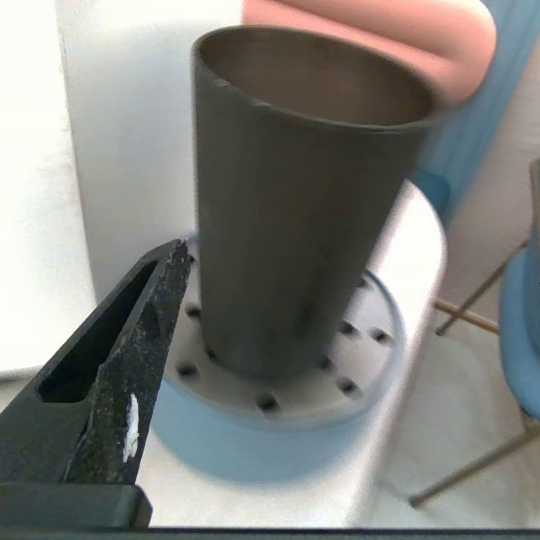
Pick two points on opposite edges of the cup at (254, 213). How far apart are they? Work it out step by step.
Actual span: about 13.0 cm
Endpoints: (201, 329), (334, 39)
Span in pixels = sqrt((334 - 201)^2 + (329 - 39)^2) = 319 px
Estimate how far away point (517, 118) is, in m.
1.10
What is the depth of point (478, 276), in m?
1.39
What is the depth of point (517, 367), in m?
0.84
